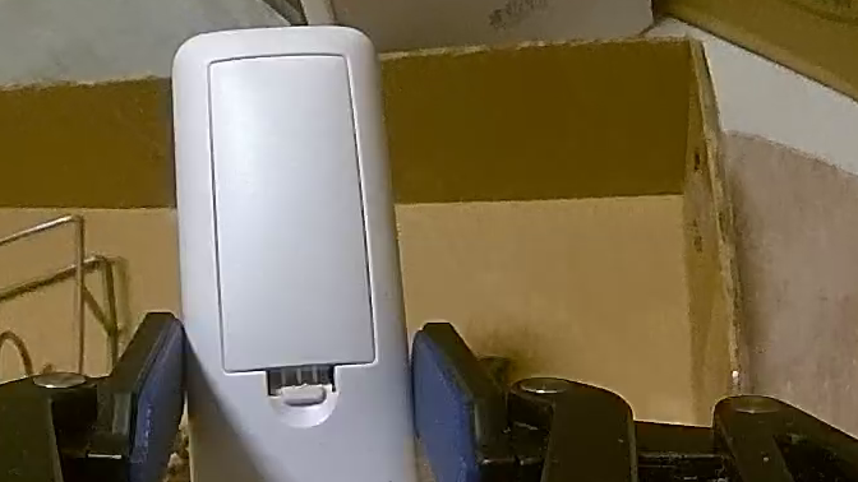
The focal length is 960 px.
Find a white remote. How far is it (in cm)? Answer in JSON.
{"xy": [290, 199], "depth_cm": 14.5}
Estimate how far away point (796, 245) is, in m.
0.262
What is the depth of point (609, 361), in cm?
25.2
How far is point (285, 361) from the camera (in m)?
0.135
